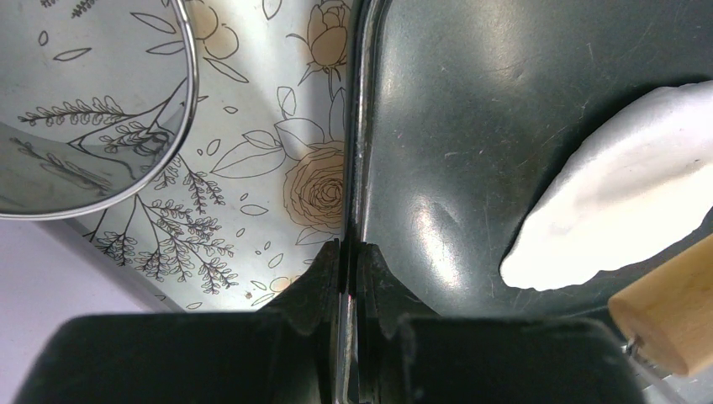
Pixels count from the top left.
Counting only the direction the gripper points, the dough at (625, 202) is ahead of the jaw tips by 4.0 cm.
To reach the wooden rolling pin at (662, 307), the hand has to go right.
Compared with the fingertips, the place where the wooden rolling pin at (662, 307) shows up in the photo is lower.
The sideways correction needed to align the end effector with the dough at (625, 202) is 14.2 cm to the right.
